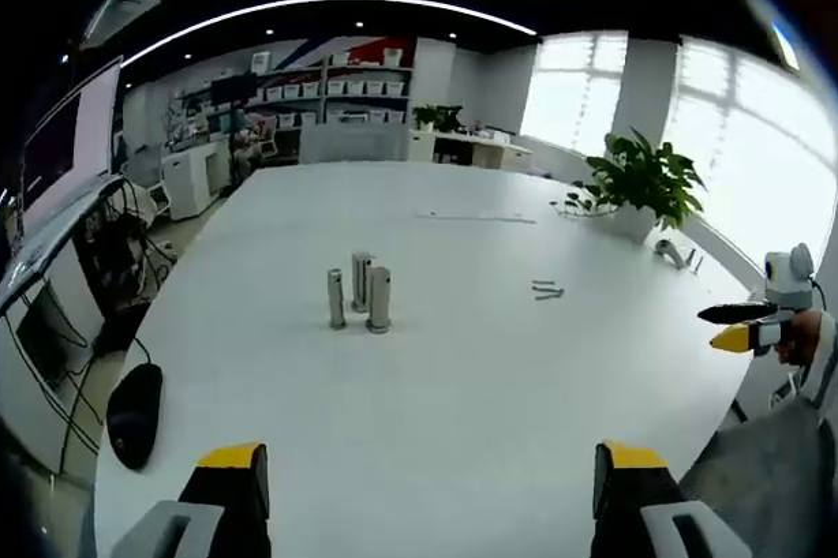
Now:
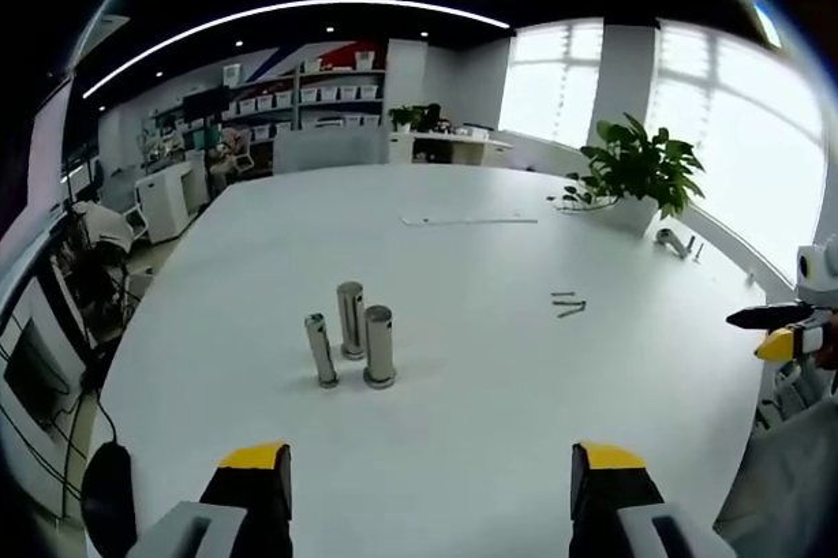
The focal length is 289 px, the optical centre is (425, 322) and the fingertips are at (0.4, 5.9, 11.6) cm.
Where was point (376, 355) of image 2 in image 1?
[376, 307]
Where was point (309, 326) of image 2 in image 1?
[329, 277]
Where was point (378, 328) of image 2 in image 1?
[380, 283]
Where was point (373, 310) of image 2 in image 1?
[377, 270]
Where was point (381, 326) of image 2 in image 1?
[382, 282]
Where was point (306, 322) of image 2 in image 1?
[328, 273]
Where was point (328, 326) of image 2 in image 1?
[343, 282]
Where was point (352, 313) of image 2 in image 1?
[362, 274]
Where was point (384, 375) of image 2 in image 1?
[381, 323]
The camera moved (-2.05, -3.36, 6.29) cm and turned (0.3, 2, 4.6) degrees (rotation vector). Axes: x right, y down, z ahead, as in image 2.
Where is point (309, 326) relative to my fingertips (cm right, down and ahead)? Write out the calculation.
In image 1: (329, 277)
Lens distortion: small
Corrected for the turn = (329, 277) rotated by (-0.3, -2, -4.6) degrees = (314, 286)
Disparity in y = 286 − 326 = -40 px
Pixels from centre = 286 − 322 = -36 px
Depth = (focal length × move down − pixels from centre × move ahead) / disparity = (289 × (-3.36) − (-36) × 6.29) / (-40) = (-971.04 − (-226.44)) / (-40) = -744.6 / (-40) = 18.6 cm
Right of the camera ≈ -7.9 cm
Down from the camera ≈ 0.3 cm
Offset = (right, down, depth) − fingertips = (-7.9, 0.3, 18.6) − (0.4, 5.9, 11.6) = (-8.3, -5.6, 7.0) cm
Between the fingers? no
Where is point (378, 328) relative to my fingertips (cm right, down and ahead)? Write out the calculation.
In image 1: (380, 283)
Lens distortion: small
Corrected for the turn = (380, 283) rotated by (-0.3, -2, -4.6) degrees = (367, 288)
Disparity in y = 288 − 328 = -40 px
Pixels from centre = 288 − 322 = -34 px
Depth = (focal length × move down − pixels from centre × move ahead) / disparity = (289 × (-3.36) − (-34) × 6.29) / (-40) = (-971.04 − (-213.86)) / (-40) = -757.18 / (-40) = 18.9 cm
Right of the camera = (x − centre x) × depth / focal length = (378 − 425) × 18.9 / 289 = -3.1 cm
Down from the camera = (y − centre y) × depth / focal length = (328 − 322) × 18.9 / 289 = 0.4 cm
Offset = (right, down, depth) − fingertips = (-3.1, 0.4, 18.9) − (0.4, 5.9, 11.6) = (-3.5, -5.5, 7.3) cm
Between the fingers? no
